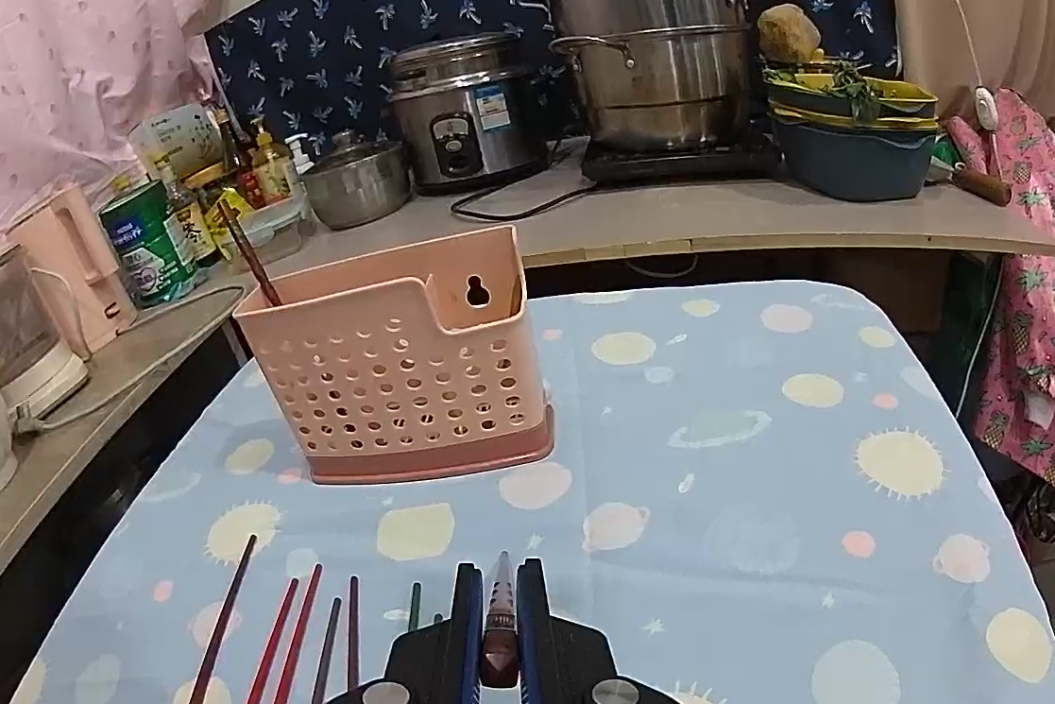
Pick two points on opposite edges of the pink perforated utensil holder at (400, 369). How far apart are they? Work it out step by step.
True size ≈ 15.9 cm
Edge pixels: (371, 254), (419, 479)
Apparent size = sqrt((419 - 371)^2 + (479 - 254)^2) = 230 px
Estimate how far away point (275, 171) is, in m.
1.02
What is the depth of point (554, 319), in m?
0.55
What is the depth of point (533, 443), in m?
0.40
